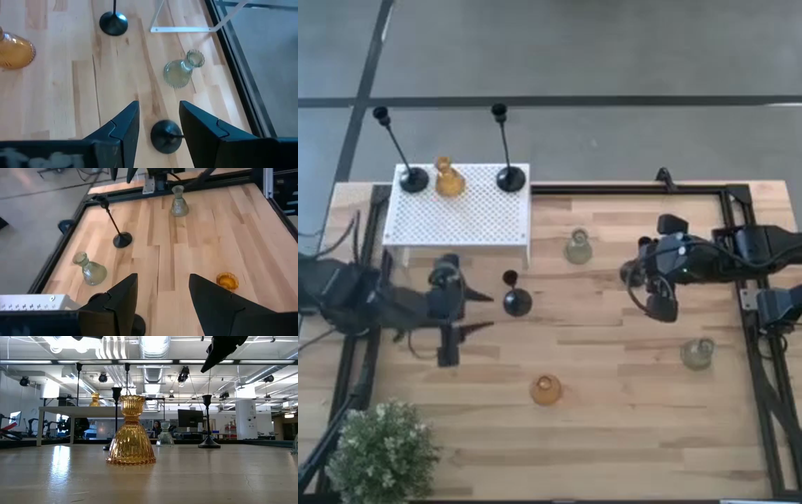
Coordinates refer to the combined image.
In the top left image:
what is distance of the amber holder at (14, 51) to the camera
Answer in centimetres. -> I'd estimate 27.3 centimetres.
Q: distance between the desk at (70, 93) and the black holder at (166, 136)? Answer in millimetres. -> The distance is about 212 millimetres.
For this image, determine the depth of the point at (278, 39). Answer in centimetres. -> I'd estimate 188.3 centimetres.
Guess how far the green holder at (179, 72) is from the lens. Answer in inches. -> Roughly 13.1 inches.
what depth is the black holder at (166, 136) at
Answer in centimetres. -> Approximately 30.6 centimetres.
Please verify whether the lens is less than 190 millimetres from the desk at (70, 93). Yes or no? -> no
